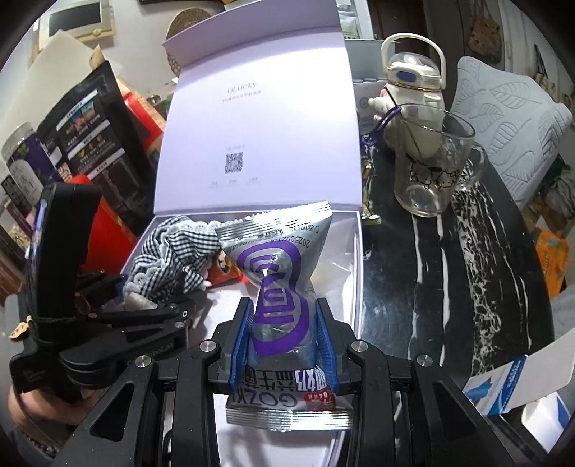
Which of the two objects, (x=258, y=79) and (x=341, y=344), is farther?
(x=258, y=79)

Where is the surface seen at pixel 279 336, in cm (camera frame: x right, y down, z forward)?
(-0.1, 3.9, 8.8)

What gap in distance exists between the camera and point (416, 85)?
184 millimetres

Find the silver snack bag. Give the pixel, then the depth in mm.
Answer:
[276, 283], 96 mm

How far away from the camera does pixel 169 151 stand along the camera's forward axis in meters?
0.217

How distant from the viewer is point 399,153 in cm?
18.7

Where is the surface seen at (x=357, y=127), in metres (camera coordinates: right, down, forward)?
(0.062, -0.097, 0.157)

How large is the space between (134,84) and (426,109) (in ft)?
2.071

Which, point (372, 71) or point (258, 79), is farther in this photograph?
point (372, 71)

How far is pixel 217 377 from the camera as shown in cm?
6.5

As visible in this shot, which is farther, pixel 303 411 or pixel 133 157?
pixel 133 157

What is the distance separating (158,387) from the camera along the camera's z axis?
6.0cm

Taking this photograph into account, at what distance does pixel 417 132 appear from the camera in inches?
5.78

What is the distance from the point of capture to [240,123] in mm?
188

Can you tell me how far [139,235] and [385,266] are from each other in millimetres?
345

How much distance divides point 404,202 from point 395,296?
0.367ft

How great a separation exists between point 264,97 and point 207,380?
0.732 ft

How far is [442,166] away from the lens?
0.501 ft
